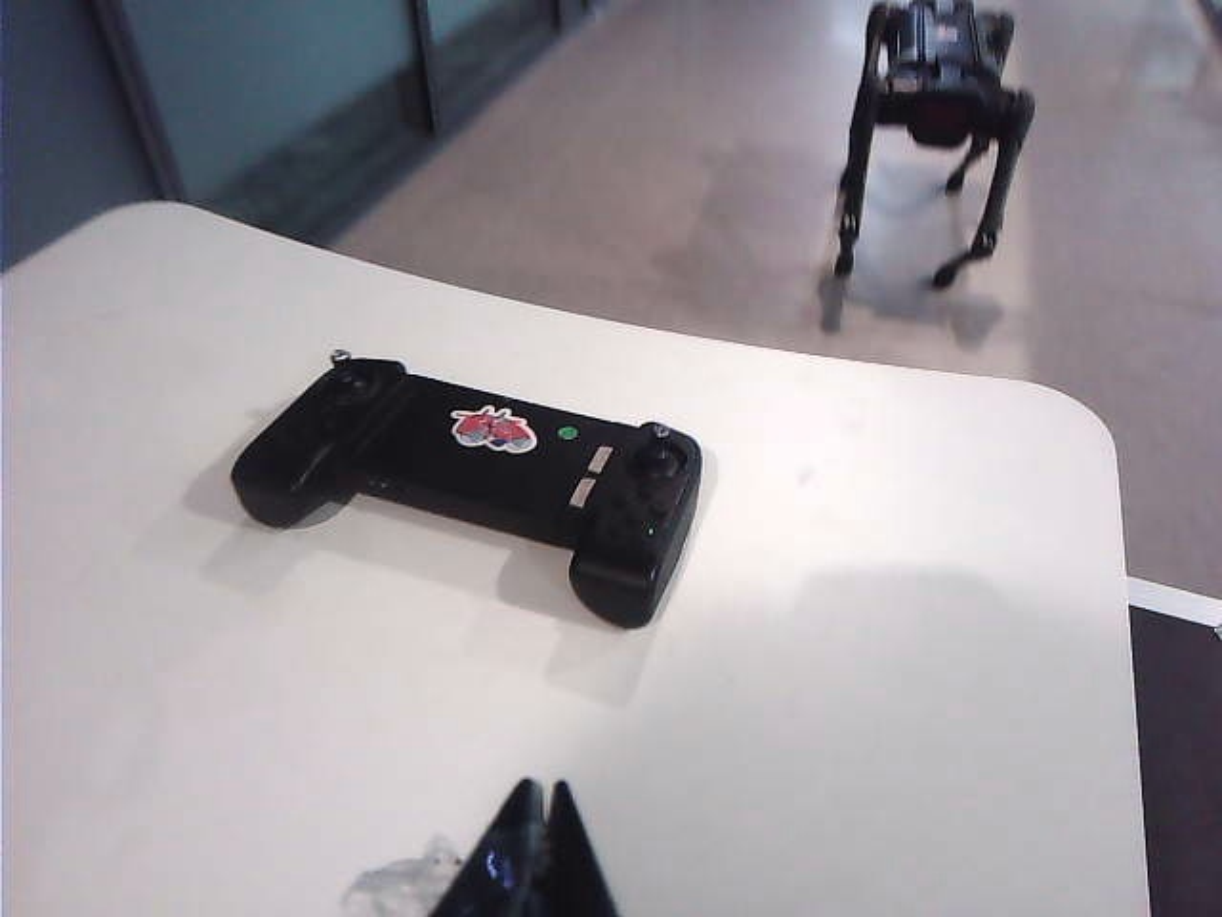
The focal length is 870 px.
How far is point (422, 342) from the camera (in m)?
0.555
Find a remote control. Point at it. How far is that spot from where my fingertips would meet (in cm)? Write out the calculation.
Where the fingertips would meet: at (540, 794), depth ~ 9.6 cm
Remote control: at (600, 488), depth ~ 40.7 cm
Forward = object depth - fingertip depth = 40.7 - 9.6 = 31.1 cm
Right of the fingertips ~ -0.1 cm
Down from the fingertips ~ -2.2 cm
Total distance = sqrt(forward**2 + right**2 + down**2) = sqrt(31.1**2 + (-0.1)**2 + (-2.2)**2) = 31.2 cm
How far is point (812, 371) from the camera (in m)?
0.537
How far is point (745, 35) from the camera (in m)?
3.111
